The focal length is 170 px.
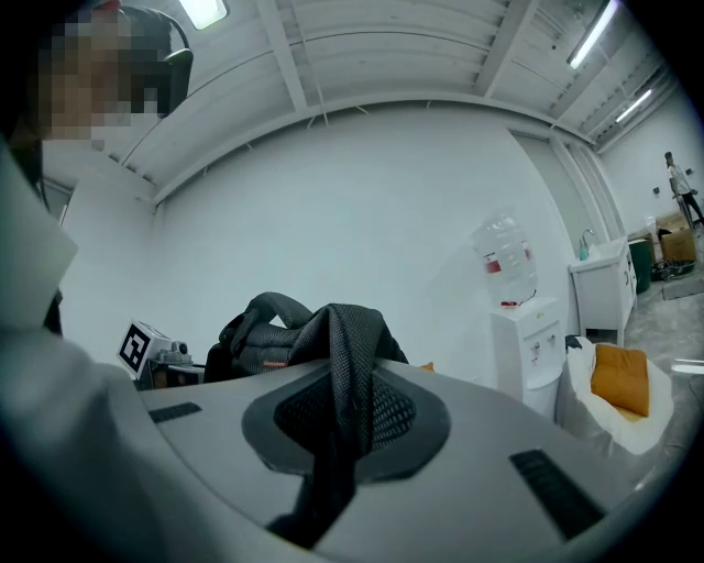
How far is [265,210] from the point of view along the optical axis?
1.092m

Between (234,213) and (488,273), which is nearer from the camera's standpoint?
(488,273)

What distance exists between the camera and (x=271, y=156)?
1169 mm

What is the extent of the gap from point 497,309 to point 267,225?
154.0cm

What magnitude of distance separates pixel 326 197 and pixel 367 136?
67.4 centimetres

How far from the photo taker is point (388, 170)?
3.500ft

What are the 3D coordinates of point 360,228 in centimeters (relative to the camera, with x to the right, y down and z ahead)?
(4.6, -29.8, 102.1)

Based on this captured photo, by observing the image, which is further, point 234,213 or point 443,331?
point 234,213

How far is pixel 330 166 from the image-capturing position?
110.4cm

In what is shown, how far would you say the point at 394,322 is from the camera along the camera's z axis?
929 mm

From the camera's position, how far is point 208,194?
117.7 centimetres

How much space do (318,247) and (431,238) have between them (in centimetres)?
71.7

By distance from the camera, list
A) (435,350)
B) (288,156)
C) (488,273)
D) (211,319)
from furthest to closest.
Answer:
(288,156), (211,319), (435,350), (488,273)

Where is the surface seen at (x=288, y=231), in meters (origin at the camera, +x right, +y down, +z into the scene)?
(-0.430, -0.296, 1.054)

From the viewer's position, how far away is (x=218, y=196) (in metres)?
1.159

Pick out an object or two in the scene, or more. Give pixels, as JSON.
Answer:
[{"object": "water dispenser", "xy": [524, 337]}]

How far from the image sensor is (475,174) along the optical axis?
1023 mm

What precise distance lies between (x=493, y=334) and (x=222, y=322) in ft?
5.957
